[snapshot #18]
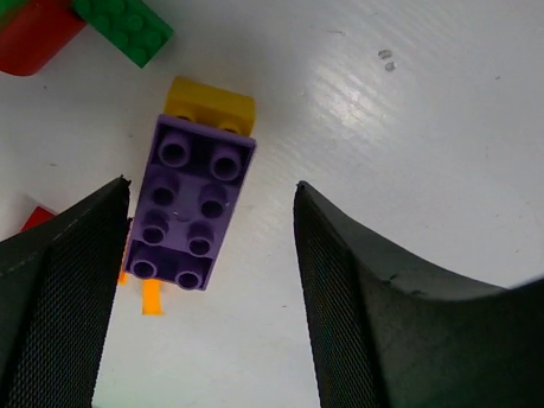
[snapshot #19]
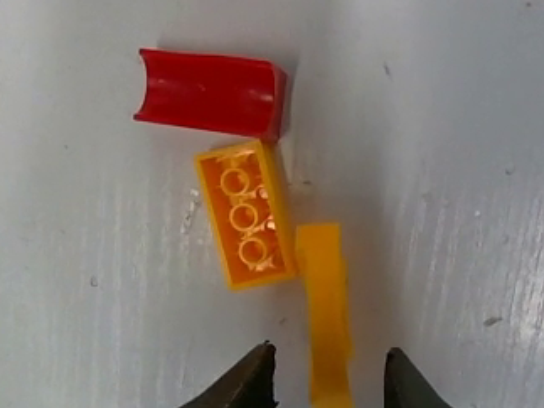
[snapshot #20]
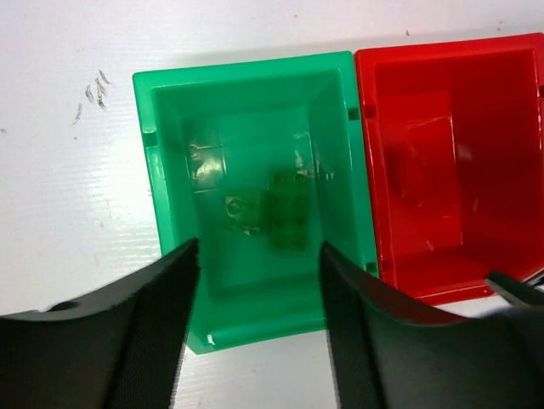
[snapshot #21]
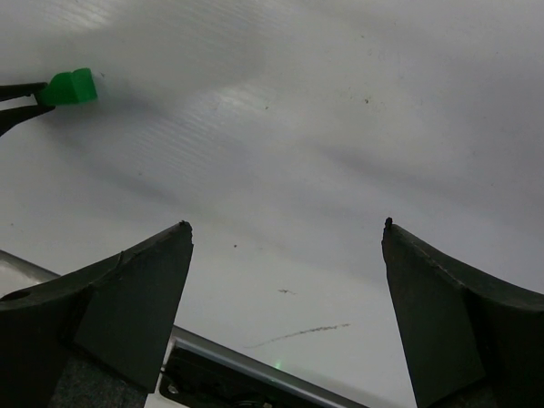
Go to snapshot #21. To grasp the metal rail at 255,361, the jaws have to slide left.
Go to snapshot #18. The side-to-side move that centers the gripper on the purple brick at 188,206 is 0.3 in to the left.
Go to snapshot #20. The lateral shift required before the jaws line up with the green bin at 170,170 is 2.0 in to the left.
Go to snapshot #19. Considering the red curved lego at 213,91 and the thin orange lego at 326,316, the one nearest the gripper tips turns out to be the thin orange lego.
